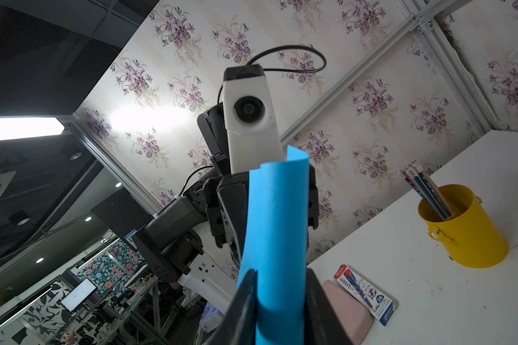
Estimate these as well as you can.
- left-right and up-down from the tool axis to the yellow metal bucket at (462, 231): right 32.2 centimeters, down 16.6 centimeters
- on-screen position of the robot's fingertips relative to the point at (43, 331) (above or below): above
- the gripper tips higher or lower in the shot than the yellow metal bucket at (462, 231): lower
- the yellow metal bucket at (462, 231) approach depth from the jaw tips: 20.4 centimeters
